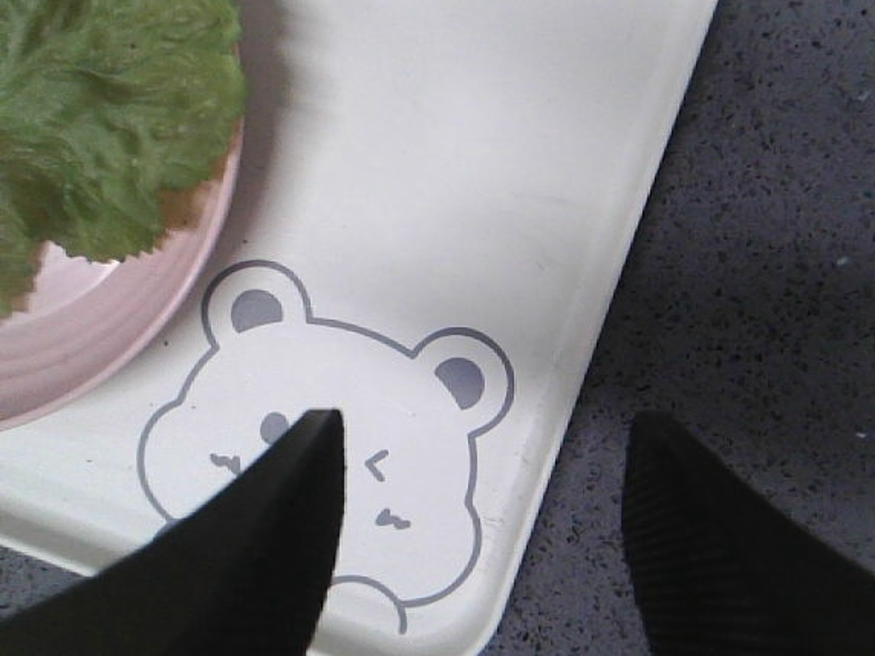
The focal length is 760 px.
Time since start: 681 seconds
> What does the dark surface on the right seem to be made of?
It looks like speckled stone or a stone-like material.
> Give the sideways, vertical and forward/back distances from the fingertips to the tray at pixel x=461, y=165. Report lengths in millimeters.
Left: 8 millimetres, up: 18 millimetres, forward: 140 millimetres.
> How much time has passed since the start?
681 seconds have passed since the start.
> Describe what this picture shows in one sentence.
A gripper's two dark fingers reach over a white tray with a cartoon bear printed on it, which holds a pink dish with a green lettuce leaf and sits on a dark speckled surface.
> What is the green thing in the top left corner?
A lettuce leaf
